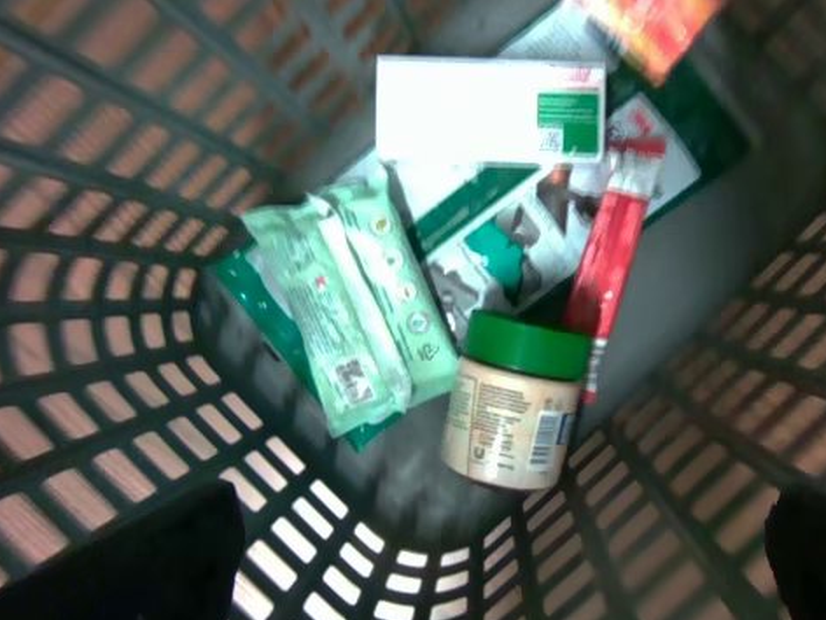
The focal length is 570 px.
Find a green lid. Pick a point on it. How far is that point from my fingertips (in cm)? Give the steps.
Where the fingertips would meet: at (495, 513), depth ≈ 9.5 cm
Green lid: at (534, 349), depth ≈ 27.7 cm
Ahead = object depth − fingertip depth = 27.7 − 9.5 = 18.2 cm
Right of the fingertips ≈ 1.7 cm
Down from the fingertips ≈ -1.6 cm
Distance = √(ahead² + right² + down²) = √(18.2² + 1.7² + (-1.6)²) = 18.3 cm
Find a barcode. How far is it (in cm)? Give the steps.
Pixel: (550, 424)
Edges: (538, 472), (552, 413)
Apparent span = √((552 − 538)² + (472 − 413)²) = 61 px
True span ≈ 3.1 cm
Distance = focal length × true span ÷ apparent span = 570 × 3.1 ÷ 61 = 29.0 cm
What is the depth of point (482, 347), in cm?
28.4
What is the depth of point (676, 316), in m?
0.34
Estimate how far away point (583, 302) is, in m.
0.33
